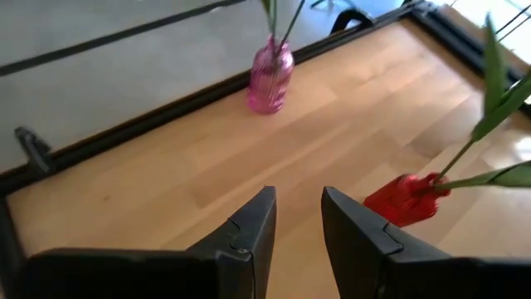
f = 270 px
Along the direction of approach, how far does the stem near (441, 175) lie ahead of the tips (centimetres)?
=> approximately 17.9 centimetres
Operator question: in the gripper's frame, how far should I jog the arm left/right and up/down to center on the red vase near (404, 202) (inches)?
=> 6.3 inches right and 4.6 inches down
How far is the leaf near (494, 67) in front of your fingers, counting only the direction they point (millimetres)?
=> approximately 128 millimetres
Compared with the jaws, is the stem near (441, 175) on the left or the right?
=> right
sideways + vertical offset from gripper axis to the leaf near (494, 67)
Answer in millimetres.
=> 172 millimetres right and 46 millimetres up
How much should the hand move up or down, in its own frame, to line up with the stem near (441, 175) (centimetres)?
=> 7.3 centimetres down
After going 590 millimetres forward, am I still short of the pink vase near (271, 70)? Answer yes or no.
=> no
